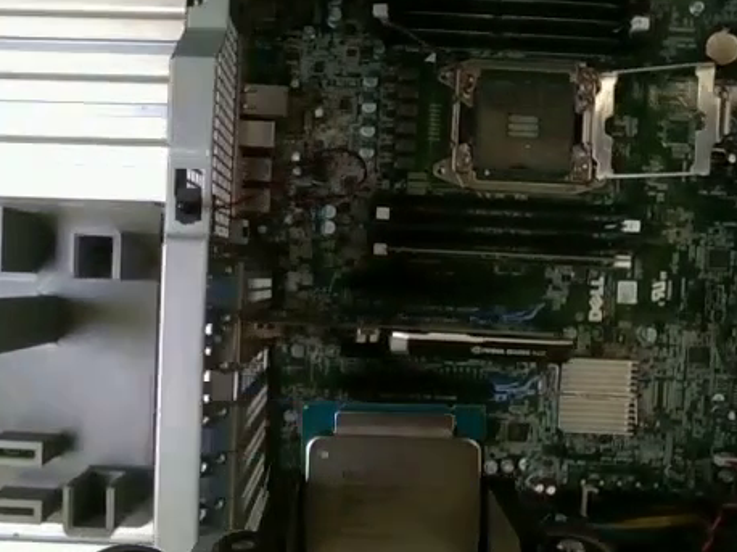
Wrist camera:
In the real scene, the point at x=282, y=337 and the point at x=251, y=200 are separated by 83 mm, point to point.
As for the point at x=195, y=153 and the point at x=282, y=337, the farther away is the point at x=282, y=337.
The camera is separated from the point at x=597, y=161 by 377 mm.
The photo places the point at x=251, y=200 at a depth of 362 mm.
